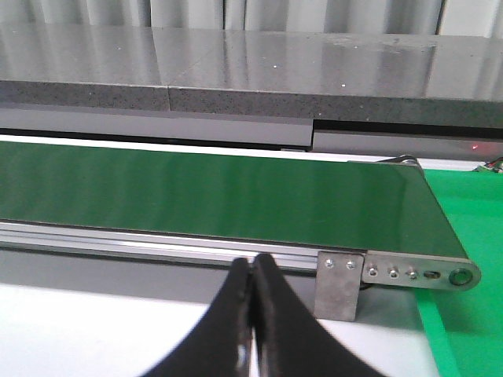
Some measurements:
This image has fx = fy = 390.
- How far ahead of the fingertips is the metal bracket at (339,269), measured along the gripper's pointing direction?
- approx. 15.8 centimetres
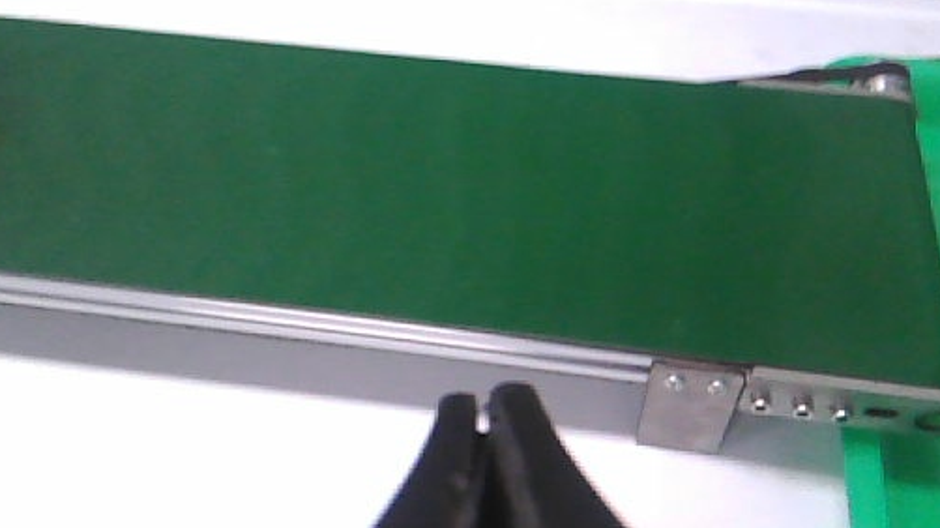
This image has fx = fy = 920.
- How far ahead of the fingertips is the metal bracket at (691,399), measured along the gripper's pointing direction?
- approx. 21.1 centimetres
